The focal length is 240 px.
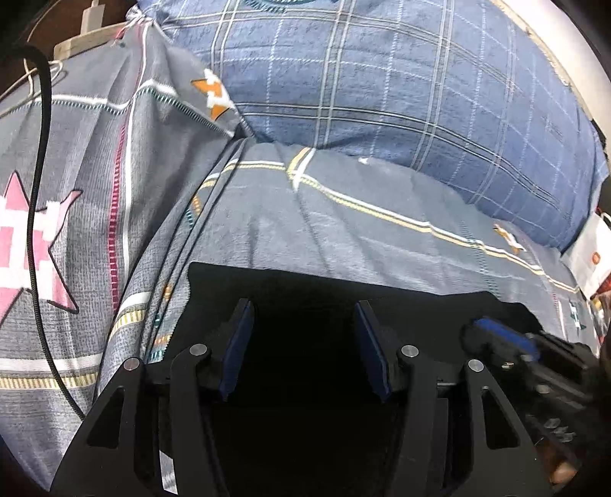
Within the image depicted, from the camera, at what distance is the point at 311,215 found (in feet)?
0.660

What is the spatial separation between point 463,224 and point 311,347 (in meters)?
0.267

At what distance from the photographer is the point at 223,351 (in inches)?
3.02

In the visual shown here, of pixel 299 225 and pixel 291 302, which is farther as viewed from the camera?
pixel 299 225

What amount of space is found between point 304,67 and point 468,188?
334 mm

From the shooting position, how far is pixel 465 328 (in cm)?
12.3

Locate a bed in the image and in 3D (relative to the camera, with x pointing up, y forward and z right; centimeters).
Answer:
[343, 237], at (1.1, 19.0, 3.3)

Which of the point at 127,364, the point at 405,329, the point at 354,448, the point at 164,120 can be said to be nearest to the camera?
the point at 127,364

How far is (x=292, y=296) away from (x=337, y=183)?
0.524 feet

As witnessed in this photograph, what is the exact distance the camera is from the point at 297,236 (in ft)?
0.604

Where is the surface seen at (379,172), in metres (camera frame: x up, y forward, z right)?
(0.103, 0.291, 0.103)

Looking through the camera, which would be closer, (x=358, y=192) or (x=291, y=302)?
(x=291, y=302)

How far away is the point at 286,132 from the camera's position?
0.305m

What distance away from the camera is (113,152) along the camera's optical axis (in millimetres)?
118

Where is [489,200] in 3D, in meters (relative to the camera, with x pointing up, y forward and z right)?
(0.097, 0.343, 0.364)

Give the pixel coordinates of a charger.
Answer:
(91, 18)

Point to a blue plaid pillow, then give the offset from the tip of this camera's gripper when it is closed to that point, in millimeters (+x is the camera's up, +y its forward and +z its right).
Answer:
[382, 77], offset (267, 109, 108)

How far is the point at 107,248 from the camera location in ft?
0.354

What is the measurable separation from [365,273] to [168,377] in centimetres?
14.3

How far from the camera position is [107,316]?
0.098 meters
